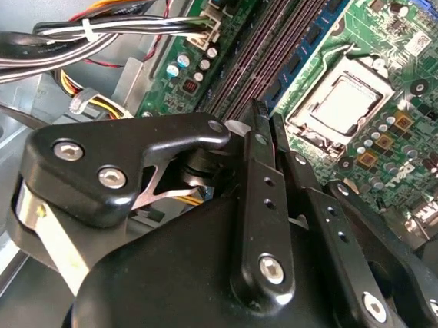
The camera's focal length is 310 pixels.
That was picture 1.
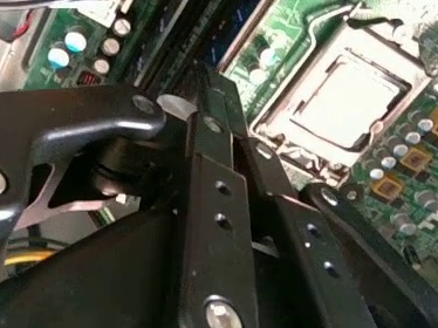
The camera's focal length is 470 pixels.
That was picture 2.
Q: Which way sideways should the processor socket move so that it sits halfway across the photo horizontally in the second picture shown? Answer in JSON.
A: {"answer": "left"}
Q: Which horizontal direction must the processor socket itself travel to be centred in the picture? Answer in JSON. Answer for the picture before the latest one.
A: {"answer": "left"}
